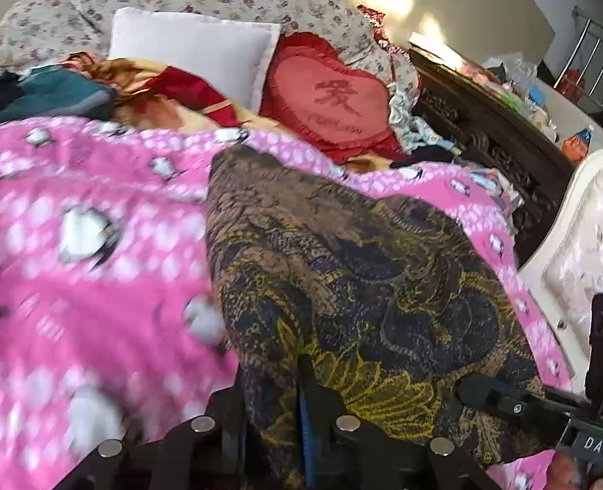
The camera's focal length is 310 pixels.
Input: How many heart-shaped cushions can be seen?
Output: Just one
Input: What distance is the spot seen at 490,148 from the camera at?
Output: Approximately 87.0 centimeters
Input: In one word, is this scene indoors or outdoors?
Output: Indoors
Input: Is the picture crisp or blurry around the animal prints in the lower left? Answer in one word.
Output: Blurry
